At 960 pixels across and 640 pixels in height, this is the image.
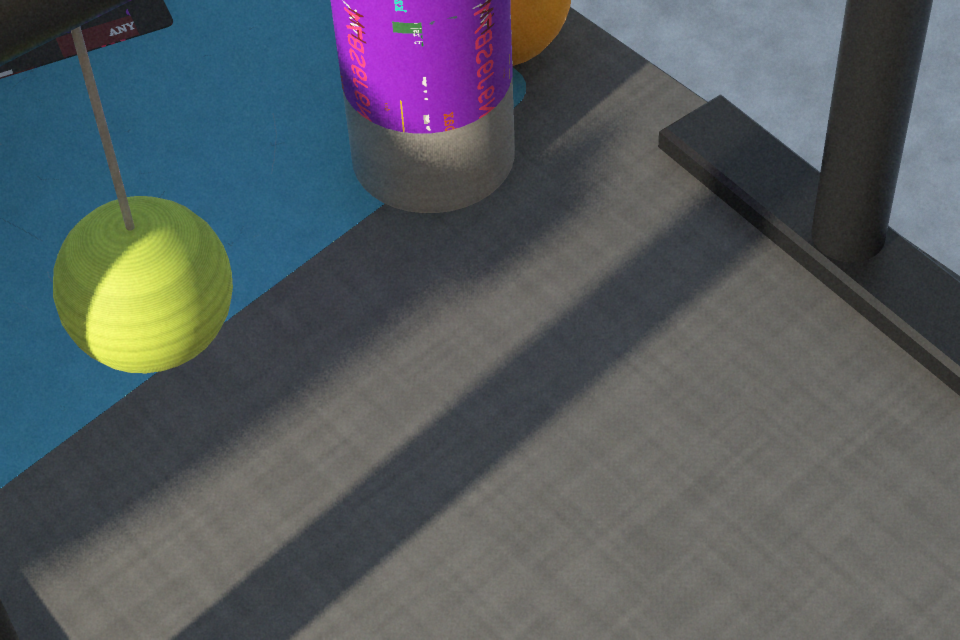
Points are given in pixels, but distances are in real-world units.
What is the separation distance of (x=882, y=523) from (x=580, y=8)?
1.588m

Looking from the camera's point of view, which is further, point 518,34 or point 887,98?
point 518,34

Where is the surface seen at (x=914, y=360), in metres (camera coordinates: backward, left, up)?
(-0.604, -0.143, -0.013)

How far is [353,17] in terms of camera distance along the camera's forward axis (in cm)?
59.3

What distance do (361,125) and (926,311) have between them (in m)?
0.201

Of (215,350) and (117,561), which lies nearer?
(117,561)

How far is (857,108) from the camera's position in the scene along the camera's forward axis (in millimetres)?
563

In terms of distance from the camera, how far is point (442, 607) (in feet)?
1.809

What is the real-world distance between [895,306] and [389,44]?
187 mm

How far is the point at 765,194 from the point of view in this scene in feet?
2.090

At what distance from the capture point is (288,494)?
22.82 inches

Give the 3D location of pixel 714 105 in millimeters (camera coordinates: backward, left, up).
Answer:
(-666, -85, 78)

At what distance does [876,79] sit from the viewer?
552 millimetres

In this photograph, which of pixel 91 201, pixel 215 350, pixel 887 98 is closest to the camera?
pixel 887 98

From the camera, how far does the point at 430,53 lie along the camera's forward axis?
0.595 metres

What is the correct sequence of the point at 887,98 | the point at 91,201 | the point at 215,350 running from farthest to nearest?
the point at 91,201, the point at 215,350, the point at 887,98

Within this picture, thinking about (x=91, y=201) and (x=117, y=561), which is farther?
(x=91, y=201)

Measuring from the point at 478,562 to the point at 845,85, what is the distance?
184mm

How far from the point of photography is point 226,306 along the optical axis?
16.13 inches

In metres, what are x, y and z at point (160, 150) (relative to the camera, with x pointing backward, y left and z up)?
(-0.679, 0.118, 0.063)

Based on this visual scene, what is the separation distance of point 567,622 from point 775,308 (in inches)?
5.53

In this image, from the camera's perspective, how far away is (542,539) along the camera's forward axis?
56.5 cm

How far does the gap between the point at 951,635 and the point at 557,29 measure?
0.882ft
